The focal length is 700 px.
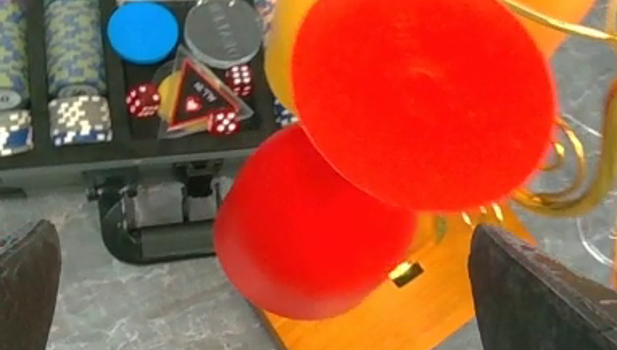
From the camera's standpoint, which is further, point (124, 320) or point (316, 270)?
point (124, 320)

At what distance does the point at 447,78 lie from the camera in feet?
0.628

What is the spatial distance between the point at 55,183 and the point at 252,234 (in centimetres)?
24.7

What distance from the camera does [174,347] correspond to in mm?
474

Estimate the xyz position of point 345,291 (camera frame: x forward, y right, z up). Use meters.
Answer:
(0.279, 0.014, -0.046)

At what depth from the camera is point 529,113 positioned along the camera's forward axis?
191 millimetres

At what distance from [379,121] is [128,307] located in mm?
343

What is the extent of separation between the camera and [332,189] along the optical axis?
245 millimetres

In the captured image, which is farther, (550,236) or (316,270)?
(550,236)

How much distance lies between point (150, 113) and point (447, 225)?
9.12 inches

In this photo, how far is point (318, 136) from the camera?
0.178 meters

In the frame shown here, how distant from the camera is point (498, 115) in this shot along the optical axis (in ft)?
0.622

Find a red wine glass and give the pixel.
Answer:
(421,91)

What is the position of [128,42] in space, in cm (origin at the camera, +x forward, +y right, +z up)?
(48.7, -12.9, 9.4)

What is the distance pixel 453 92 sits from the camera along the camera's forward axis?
0.190 meters

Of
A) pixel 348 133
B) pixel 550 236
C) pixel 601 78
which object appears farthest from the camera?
pixel 601 78

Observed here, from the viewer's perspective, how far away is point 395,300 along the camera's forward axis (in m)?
0.504

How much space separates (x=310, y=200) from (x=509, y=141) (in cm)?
8.4
